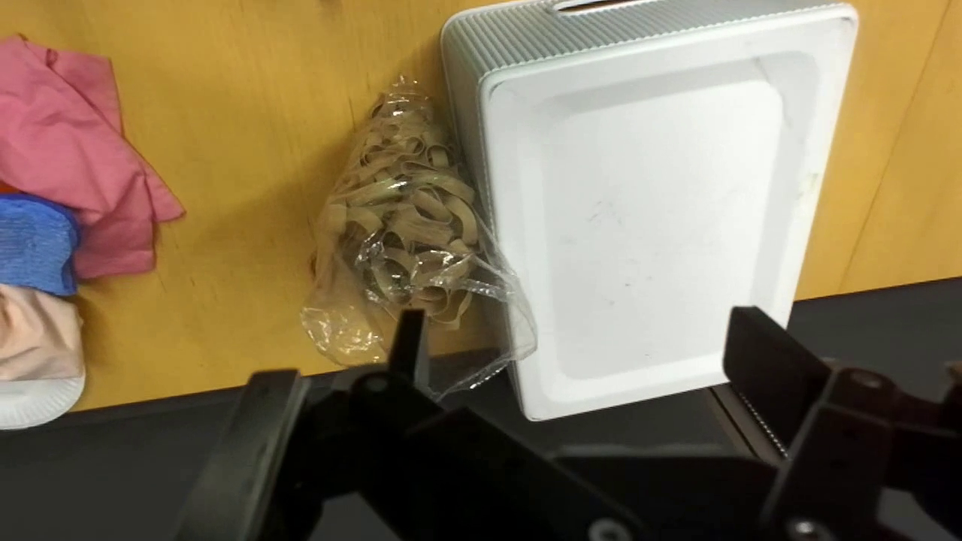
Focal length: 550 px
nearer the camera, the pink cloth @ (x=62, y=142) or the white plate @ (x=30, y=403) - the pink cloth
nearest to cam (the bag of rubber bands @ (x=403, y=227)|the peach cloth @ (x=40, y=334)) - the bag of rubber bands
